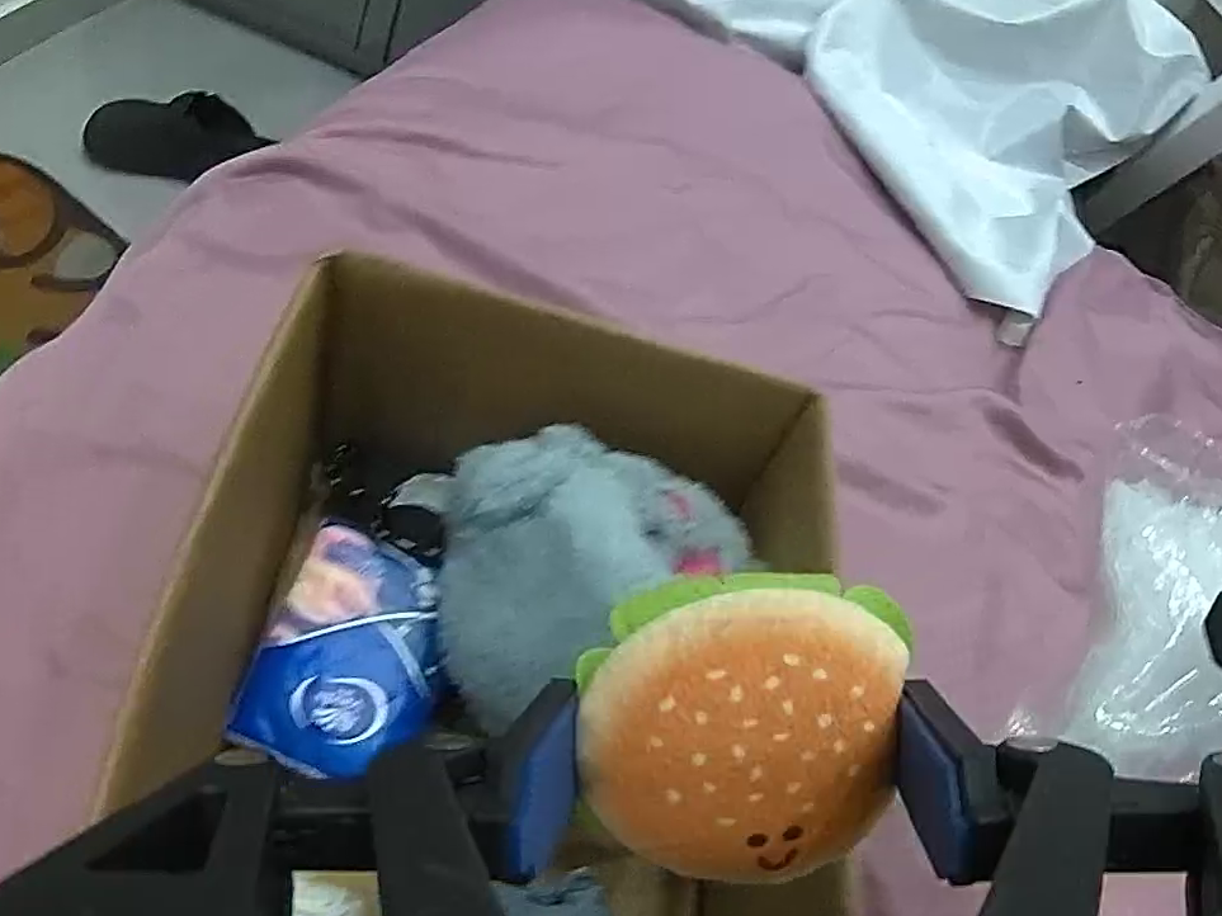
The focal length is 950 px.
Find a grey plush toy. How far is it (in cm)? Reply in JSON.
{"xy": [576, 556], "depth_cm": 22.8}
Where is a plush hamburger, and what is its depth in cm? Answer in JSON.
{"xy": [748, 727], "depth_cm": 12.7}
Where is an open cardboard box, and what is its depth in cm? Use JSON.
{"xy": [245, 442], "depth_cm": 20.1}
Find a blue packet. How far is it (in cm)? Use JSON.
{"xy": [341, 695], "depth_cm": 23.3}
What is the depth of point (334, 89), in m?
1.20
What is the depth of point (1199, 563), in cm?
17.9
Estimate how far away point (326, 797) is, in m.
0.09
